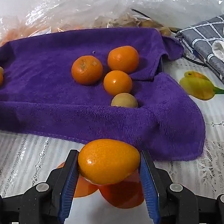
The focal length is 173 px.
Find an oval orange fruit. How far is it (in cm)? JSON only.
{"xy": [108, 161], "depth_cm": 10.2}
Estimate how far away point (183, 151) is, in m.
0.138
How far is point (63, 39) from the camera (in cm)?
30.9
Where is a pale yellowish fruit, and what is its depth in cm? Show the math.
Pixel: (123, 100)
Edge pixels: (112, 99), (137, 101)
Span in pixels = √((137 − 112)² + (101 − 99)²) = 25 px
Actual span ≈ 2.4 cm
Depth = focal length × actual span ÷ span in pixels = 173 × 2.4 ÷ 25 = 16.6 cm
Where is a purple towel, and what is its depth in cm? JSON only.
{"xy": [50, 99], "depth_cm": 21.4}
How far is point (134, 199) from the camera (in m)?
0.121
